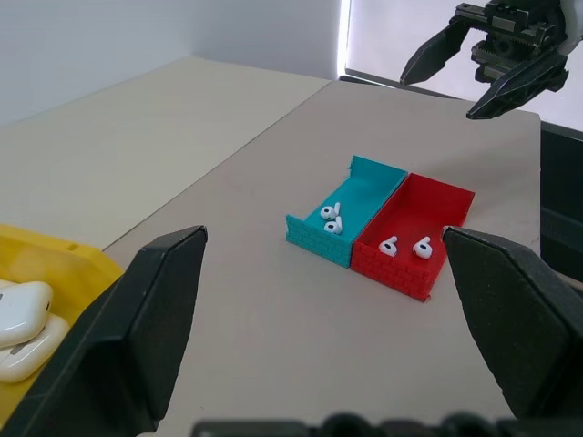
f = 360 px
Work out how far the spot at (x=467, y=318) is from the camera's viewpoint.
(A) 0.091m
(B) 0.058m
(A) 0.091m
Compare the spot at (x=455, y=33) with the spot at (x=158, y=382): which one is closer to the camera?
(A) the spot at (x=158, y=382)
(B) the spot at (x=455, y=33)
(A) the spot at (x=158, y=382)
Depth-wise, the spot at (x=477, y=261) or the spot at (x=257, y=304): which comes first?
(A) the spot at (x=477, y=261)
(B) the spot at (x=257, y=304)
(A) the spot at (x=477, y=261)
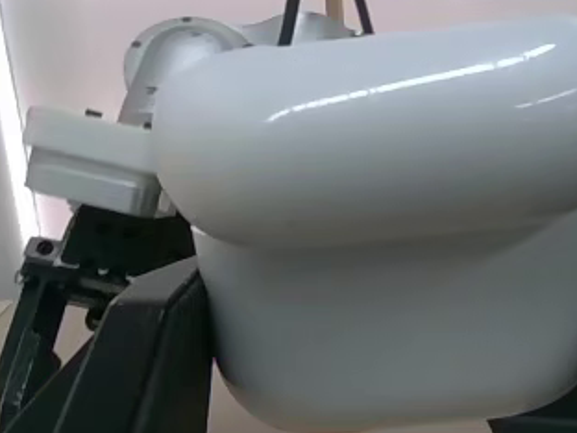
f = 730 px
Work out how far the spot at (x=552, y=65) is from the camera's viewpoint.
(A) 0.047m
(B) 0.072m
(B) 0.072m
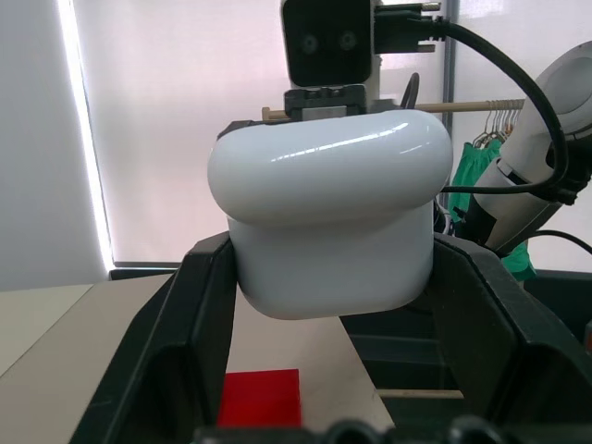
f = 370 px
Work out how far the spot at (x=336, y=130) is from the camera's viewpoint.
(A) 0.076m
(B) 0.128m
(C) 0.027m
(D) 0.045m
(A) 0.076m
